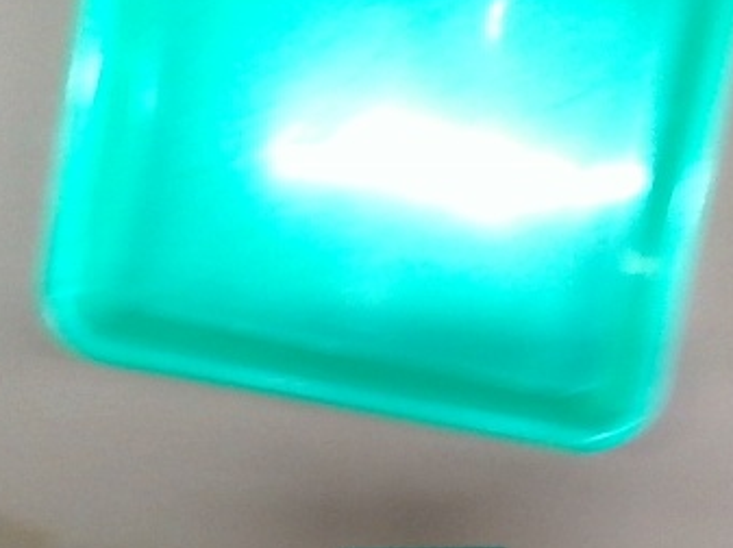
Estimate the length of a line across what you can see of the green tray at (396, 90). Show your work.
Physical size: about 25.3 cm
Edge pixels: (75, 47), (716, 145)
Size in pixels = sqrt((716 - 75)^2 + (145 - 47)^2) = 648 px
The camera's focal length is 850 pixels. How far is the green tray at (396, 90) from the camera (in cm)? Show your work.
Distance from the camera = focal length * physical size / size in pixels = 850 * 25.3 / 648 = 33.2 cm
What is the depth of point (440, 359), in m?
0.364
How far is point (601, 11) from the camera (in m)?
0.349
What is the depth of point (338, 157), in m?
0.352
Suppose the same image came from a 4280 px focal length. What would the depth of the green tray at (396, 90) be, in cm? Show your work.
Distance from the camera = focal length * physical size / size in pixels = 4280 * 25.3 / 648 = 167.1 cm
